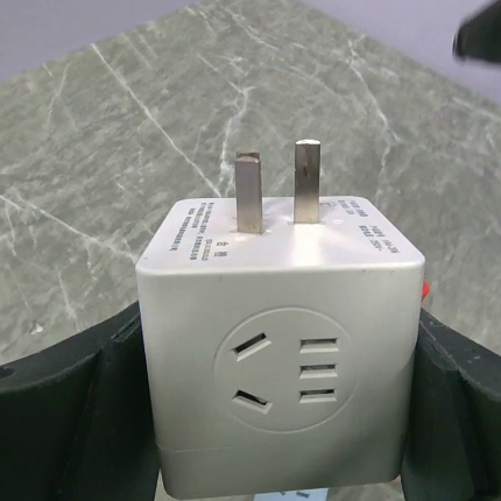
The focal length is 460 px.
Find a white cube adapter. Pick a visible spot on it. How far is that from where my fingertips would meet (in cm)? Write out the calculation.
Where the fingertips would meet: pixel (286, 295), depth ≈ 14.9 cm
White cube adapter: pixel (283, 354), depth ≈ 9.3 cm
Forward = object depth − fingertip depth = 9.3 − 14.9 = -5.6 cm
Right of the fingertips ≈ 0.2 cm
Down from the fingertips ≈ 0.6 cm
Distance = √(forward² + right² + down²) = √((-5.6)² + 0.2² + 0.6²) = 5.6 cm
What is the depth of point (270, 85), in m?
0.582
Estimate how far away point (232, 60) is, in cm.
60.4
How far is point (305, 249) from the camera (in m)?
0.097
